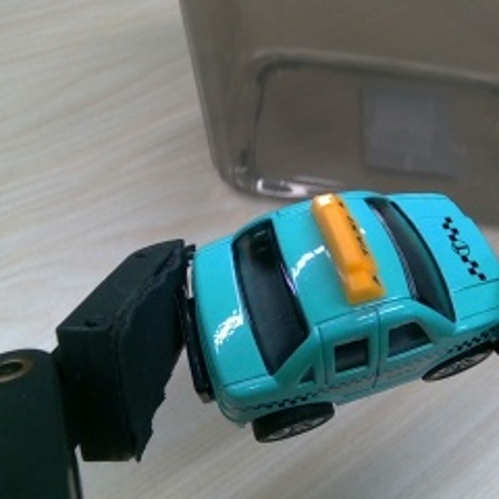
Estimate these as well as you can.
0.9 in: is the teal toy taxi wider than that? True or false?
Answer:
True
